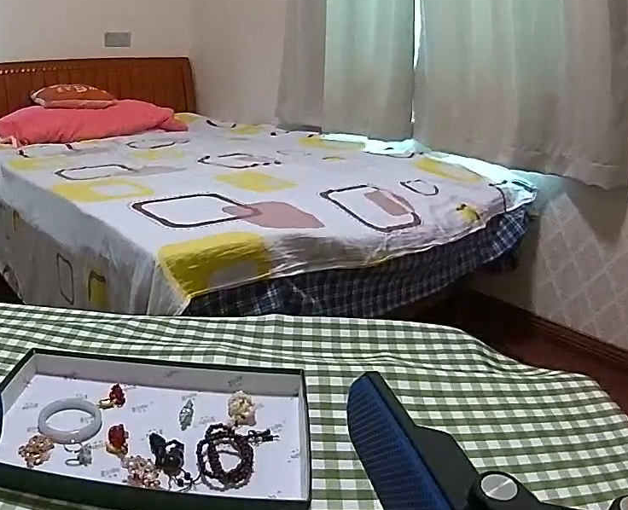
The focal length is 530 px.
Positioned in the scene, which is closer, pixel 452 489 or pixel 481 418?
pixel 452 489

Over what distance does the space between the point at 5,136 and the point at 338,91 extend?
1494mm

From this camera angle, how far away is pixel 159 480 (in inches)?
17.24

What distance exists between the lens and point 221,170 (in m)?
1.506

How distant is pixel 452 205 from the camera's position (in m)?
1.519

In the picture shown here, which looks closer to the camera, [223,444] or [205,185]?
[223,444]

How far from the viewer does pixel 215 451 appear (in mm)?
490

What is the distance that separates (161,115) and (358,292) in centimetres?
170.3

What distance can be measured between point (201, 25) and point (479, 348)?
9.135 feet

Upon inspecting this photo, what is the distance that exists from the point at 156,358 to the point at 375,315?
29.12 inches

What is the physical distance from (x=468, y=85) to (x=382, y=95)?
0.389m

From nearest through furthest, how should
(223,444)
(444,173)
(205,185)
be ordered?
(223,444) → (205,185) → (444,173)

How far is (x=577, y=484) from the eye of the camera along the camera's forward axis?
0.475m

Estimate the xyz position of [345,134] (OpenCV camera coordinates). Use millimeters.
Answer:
(151, -518, 2259)

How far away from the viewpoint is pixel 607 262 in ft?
5.394

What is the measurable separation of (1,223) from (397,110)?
1.549 meters

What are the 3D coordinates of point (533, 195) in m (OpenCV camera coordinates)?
(0.797, -0.200, 1.763)

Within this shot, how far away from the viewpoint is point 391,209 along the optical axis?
1373 millimetres

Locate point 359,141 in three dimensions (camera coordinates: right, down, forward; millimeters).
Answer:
(207, -481, 2228)

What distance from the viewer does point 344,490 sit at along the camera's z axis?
0.463 meters

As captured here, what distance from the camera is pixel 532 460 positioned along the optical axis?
0.514m

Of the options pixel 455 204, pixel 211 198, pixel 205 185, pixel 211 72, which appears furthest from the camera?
pixel 211 72

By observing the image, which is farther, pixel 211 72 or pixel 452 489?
pixel 211 72
